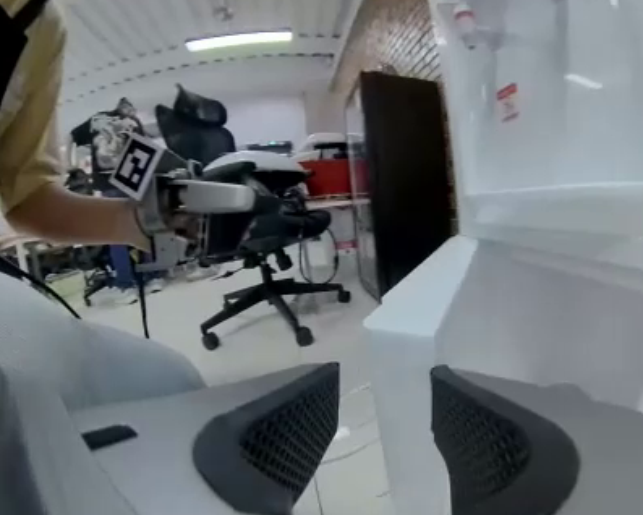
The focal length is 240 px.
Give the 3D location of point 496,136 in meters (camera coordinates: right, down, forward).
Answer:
(0.204, -0.147, 0.224)

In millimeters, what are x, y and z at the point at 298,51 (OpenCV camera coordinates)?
(-465, -2821, 2819)

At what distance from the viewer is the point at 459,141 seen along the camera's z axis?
0.890ft

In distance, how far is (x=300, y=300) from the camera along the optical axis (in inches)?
53.09

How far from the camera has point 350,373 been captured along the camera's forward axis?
2.285 ft

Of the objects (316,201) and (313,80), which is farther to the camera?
(313,80)

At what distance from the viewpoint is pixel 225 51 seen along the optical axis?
2774 millimetres

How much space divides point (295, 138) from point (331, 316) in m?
3.386

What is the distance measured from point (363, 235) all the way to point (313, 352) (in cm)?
61.3

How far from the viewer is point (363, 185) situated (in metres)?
1.076

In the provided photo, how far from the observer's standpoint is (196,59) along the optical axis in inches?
111.06

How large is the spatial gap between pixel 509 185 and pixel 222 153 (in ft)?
4.288

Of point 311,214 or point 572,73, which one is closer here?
point 572,73

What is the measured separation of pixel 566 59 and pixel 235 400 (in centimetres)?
31.7

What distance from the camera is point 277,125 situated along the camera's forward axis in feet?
11.719

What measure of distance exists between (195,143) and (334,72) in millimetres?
2844

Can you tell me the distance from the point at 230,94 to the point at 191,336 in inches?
141.08

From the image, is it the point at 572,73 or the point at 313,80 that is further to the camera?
the point at 313,80

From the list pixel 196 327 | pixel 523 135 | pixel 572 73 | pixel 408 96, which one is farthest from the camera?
pixel 196 327

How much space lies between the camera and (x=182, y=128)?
1096mm

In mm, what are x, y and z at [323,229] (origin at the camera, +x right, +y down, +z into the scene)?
(5, -124, 1082)

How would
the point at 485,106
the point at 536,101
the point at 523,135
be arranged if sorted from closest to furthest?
the point at 536,101 → the point at 523,135 → the point at 485,106

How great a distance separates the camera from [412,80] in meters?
0.912
